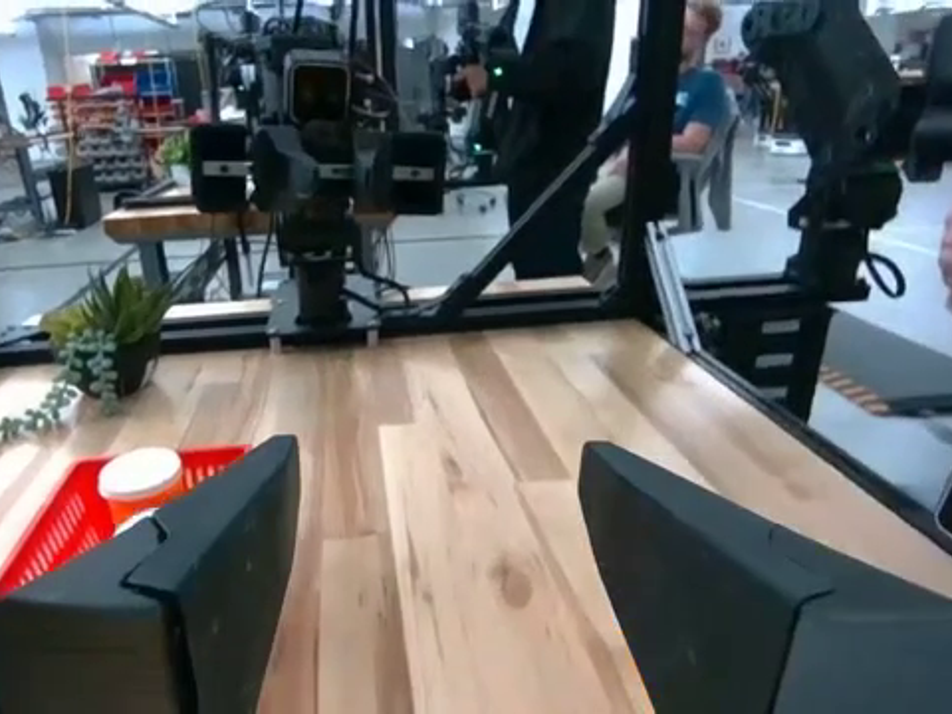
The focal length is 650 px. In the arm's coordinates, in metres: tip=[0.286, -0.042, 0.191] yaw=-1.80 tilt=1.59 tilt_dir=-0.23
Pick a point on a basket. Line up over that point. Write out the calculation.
Basket: at (72, 526)
Spot straight below the gripper: below the image
Gap right in the image ≈ -0.203 m
Gap up in the image ≈ 0.216 m
Image right, in the arm's axes = (cos(yaw), sin(yaw)) = (cos(-1.80), sin(-1.80)) = (-0.227, -0.974)
Image up, in the arm's axes = (-sin(yaw), cos(yaw)) = (0.974, -0.227)
Move = gap right × image right + gap up × image up = -0.203 × (-0.227, -0.974) + 0.216 × (0.974, -0.227) = (0.256, 0.149) m
Goal = tip + move = (0.286, -0.042) + (0.256, 0.149) = (0.542, 0.107) m
Length of the move = √(0.256² + 0.149²) = 0.296 m
Lined up before the move (within 0.02 m)? 0.296 ≥ 0.02, so no
